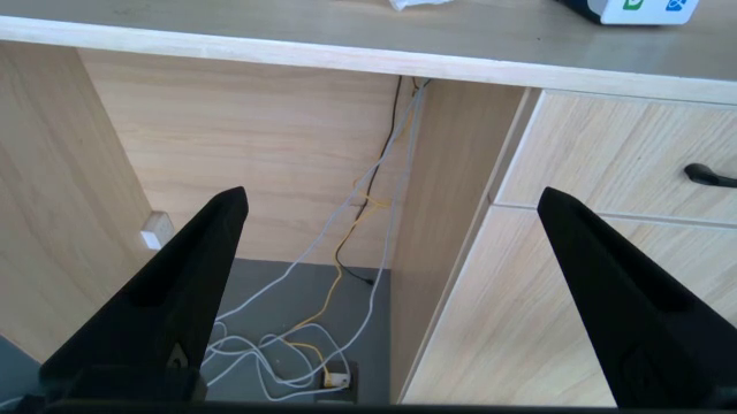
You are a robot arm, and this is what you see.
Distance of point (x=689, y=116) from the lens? ~29.7 centimetres
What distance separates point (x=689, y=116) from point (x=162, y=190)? ~111.2 centimetres
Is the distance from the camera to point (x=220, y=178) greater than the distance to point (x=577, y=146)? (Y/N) Y
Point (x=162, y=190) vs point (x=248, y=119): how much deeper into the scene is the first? ~17.6 centimetres
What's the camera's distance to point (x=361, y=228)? ~111.9 centimetres
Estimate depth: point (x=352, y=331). ~110.7 centimetres
